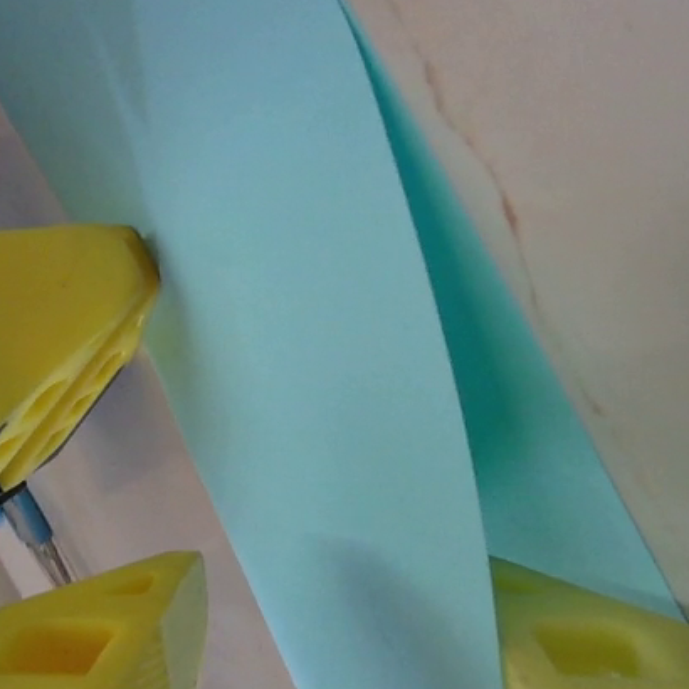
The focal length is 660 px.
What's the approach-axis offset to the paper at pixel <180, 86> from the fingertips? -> 40 mm
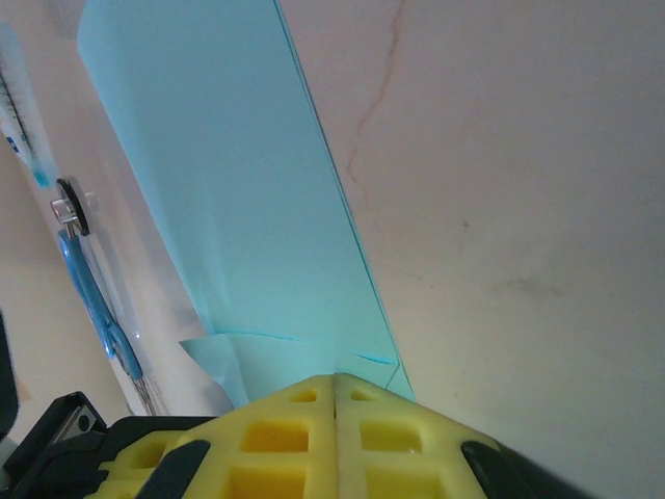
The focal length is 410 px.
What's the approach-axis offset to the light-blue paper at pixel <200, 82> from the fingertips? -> 27 mm
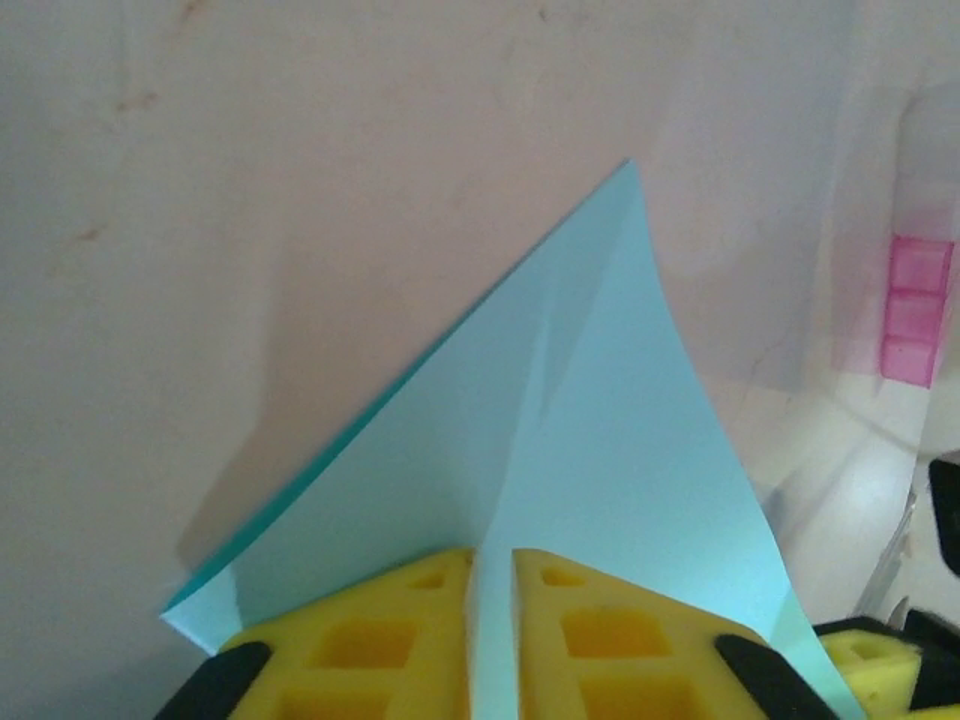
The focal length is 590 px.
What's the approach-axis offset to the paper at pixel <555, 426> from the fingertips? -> 21 mm
